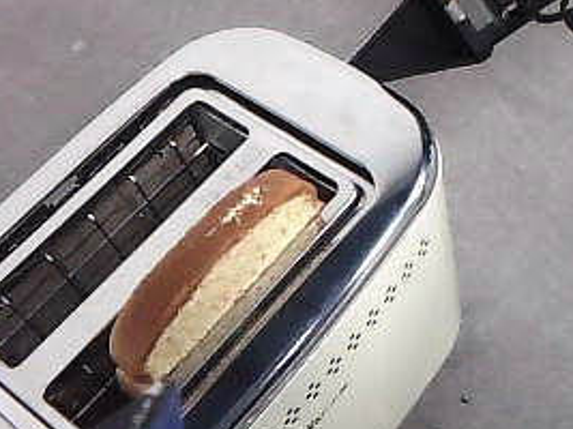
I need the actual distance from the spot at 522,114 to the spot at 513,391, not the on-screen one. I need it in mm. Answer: I get 196 millimeters.
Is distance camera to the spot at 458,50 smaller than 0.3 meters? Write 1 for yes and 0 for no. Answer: 0
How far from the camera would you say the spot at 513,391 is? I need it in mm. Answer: Roughly 531 millimeters from the viewpoint.
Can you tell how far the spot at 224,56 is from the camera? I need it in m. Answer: Close to 0.468 meters.
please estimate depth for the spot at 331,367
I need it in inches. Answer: 16.0 inches.
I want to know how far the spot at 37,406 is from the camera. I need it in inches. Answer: The spot at 37,406 sits about 15.3 inches away.
